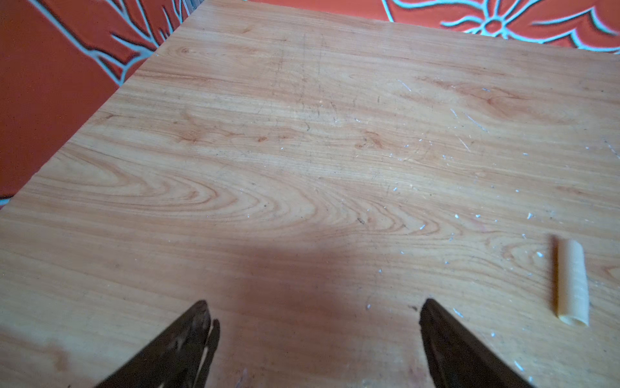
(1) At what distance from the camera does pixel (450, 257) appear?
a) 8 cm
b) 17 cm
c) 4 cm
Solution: b
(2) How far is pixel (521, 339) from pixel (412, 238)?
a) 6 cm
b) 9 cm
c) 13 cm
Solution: b
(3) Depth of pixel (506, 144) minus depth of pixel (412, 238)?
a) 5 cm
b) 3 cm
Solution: a
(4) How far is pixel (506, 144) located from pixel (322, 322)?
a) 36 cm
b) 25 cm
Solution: b
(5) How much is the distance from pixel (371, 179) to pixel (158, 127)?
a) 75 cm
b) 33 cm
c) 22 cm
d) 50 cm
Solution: c
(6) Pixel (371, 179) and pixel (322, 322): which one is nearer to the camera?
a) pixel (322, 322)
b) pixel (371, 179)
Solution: a
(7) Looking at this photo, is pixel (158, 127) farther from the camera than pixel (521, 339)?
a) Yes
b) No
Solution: a
